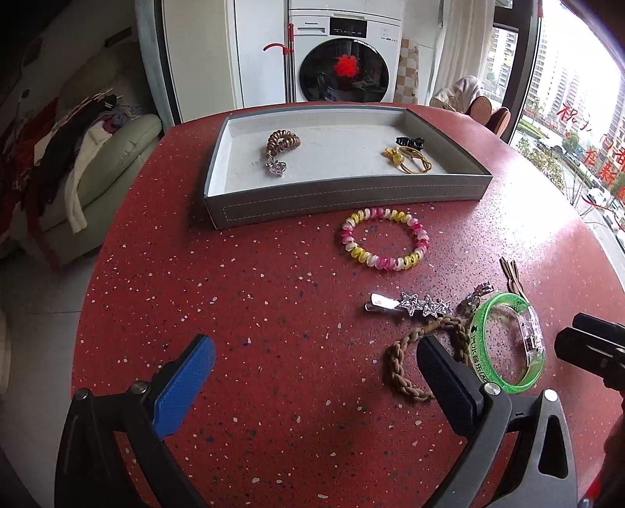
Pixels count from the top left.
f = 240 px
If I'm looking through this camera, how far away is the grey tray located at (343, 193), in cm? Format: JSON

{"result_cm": 18.8}

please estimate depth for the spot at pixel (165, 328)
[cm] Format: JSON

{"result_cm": 14.2}

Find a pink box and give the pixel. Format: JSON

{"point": null}

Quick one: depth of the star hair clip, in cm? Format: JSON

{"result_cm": 14.3}

